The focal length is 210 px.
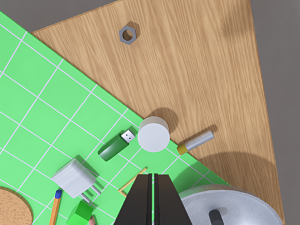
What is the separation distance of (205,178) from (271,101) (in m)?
0.760

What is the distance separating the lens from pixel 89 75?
226 mm

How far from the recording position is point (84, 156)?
10.10 inches

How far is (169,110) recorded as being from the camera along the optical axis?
0.778 ft

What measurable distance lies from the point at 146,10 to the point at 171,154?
161 millimetres

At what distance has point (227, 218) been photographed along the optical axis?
0.280 m

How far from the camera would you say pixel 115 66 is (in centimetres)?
22.2

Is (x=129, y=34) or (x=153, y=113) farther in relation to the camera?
(x=153, y=113)

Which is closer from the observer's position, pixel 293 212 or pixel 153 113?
pixel 153 113

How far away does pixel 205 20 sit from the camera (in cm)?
20.4

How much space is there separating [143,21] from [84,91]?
96mm

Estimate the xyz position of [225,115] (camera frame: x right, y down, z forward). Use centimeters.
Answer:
(8.6, 0.4, 23.8)

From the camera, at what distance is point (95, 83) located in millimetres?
226

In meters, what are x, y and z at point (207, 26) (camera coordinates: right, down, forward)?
(0.057, -0.085, 0.206)

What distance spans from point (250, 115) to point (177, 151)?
0.308 feet

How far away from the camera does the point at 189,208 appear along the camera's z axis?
275 millimetres

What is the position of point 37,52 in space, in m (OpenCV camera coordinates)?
(-0.115, -0.062, 0.216)

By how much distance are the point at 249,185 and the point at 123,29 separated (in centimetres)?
24.3

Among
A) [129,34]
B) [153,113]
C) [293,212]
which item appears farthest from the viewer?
[293,212]

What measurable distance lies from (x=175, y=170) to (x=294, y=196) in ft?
3.561

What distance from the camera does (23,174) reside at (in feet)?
0.880

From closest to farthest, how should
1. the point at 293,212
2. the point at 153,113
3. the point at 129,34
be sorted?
the point at 129,34
the point at 153,113
the point at 293,212
